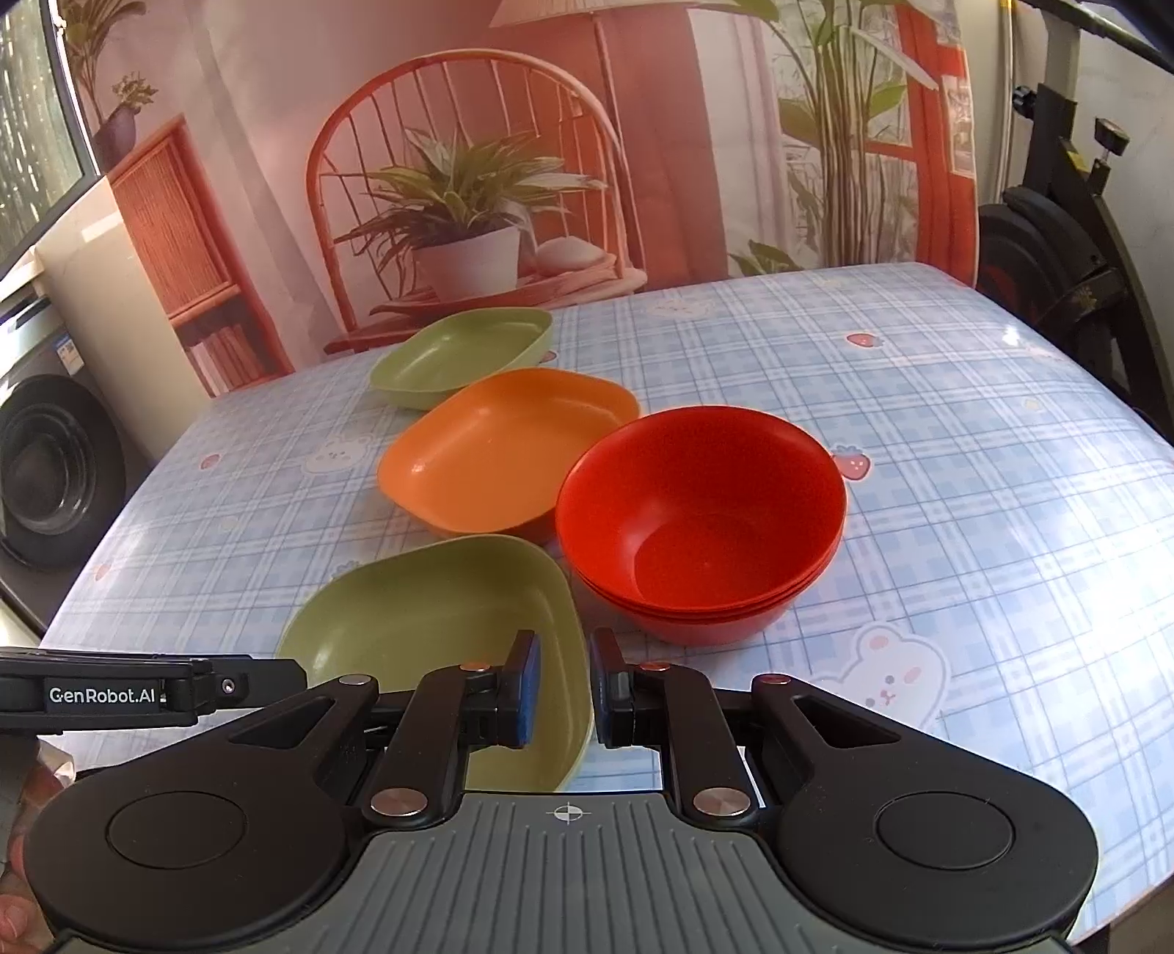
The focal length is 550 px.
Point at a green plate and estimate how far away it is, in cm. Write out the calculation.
Position in the image: (462, 349)
Endpoints: (376, 388), (551, 316)
Apparent span = √((551 − 376)² + (388 − 316)²) = 189 px
Actual span ≈ 16.8 cm
Distance from the camera = focal length × actual span ÷ apparent span = 550 × 16.8 ÷ 189 = 48.9 cm
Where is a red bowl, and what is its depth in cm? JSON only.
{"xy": [687, 511], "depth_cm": 27.3}
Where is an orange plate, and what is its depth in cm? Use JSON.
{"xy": [486, 461], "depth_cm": 36.3}
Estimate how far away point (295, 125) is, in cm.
52.3
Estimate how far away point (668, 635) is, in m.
0.210
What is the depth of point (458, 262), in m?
0.674
